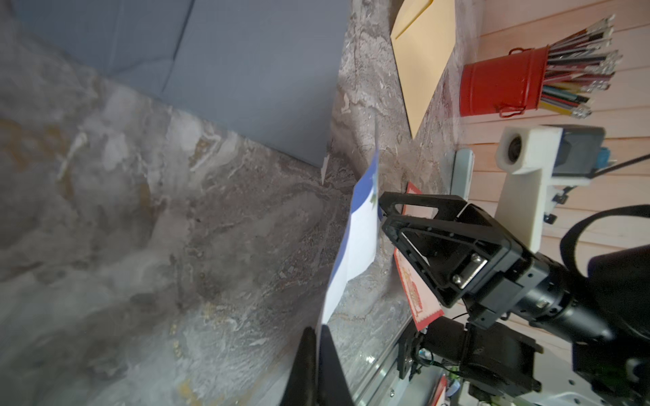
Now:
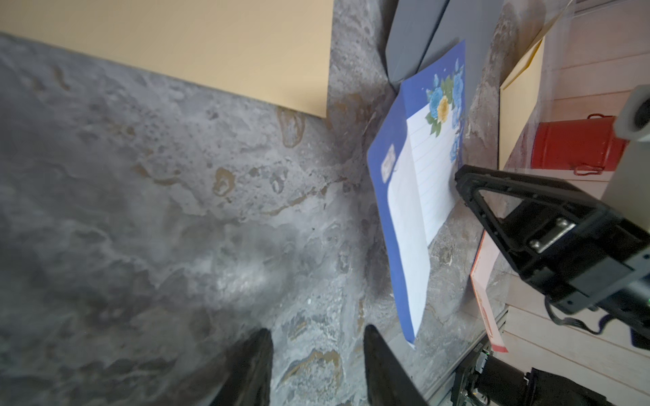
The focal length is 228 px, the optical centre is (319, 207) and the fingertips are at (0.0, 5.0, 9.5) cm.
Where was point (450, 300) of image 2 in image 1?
[370, 291]
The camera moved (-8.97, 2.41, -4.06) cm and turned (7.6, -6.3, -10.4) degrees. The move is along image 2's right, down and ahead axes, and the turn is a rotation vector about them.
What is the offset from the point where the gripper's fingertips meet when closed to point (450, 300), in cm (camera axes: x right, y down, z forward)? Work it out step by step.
Match in image 1: (370, 291)
Lens distortion: small
Without the rotation = (370, 291) rotated by (-7.6, 6.3, 10.4) degrees = (381, 342)
Shift in x = 381 − 450 = -69 px
Pixels from centre = 381 − 319 = 62 px
Depth = (focal length × move right − pixels from centre × move ahead) / shift = (228 × (-8.97) − 62 × (-4.06)) / (-69) = (-2045.16 − (-251.72)) / (-69) = -1793.44 / (-69) = 26.0 cm
Right of the camera ≈ 15.0 cm
Down from the camera ≈ 10.0 cm
From the fingertips = (right, down, depth) − fingertips = (15.0, 10.0, 26.0) − (0.0, 5.0, 9.5) = (15.0, 5.0, 16.5) cm
Would the fingertips close on that exact spot? no
